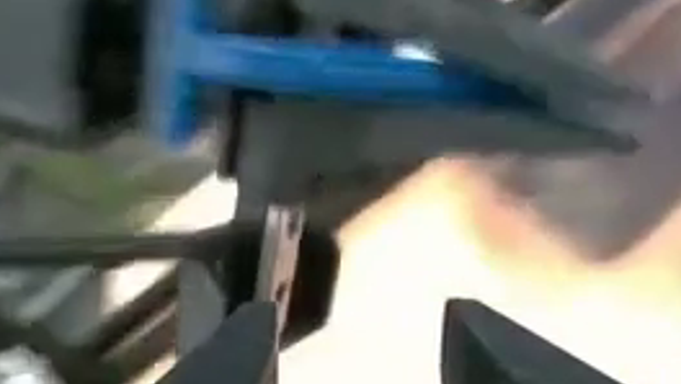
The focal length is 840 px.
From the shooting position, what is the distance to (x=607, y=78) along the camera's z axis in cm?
16.7

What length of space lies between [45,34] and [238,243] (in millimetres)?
85

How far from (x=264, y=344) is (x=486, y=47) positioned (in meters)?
0.097

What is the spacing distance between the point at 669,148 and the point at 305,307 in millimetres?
269

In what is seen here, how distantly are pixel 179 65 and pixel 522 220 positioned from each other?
1.333ft

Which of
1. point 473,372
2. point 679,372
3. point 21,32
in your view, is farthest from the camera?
point 679,372

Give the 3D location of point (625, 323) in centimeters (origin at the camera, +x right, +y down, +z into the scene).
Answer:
(15.3, 7.1, 46.0)

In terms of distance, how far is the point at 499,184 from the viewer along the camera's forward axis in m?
0.580

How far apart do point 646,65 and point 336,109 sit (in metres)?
0.421

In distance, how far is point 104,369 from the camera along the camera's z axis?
0.735 metres

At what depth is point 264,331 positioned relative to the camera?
9.7 cm

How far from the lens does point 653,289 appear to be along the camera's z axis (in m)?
0.461

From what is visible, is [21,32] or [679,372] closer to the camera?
[21,32]

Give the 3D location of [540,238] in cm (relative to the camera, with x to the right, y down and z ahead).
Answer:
(12.4, 2.9, 53.1)

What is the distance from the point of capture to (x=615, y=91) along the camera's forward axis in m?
0.167

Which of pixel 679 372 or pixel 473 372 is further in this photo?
pixel 679 372

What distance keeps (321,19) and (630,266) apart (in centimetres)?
35.1

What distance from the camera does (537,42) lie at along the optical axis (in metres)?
0.169

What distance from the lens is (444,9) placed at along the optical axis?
0.562 ft

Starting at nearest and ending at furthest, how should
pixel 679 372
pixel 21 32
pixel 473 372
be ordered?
pixel 473 372
pixel 21 32
pixel 679 372

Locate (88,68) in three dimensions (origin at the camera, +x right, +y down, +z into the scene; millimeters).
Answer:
(-50, -25, 165)

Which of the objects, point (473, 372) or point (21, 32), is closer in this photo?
point (473, 372)

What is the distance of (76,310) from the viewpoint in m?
0.743
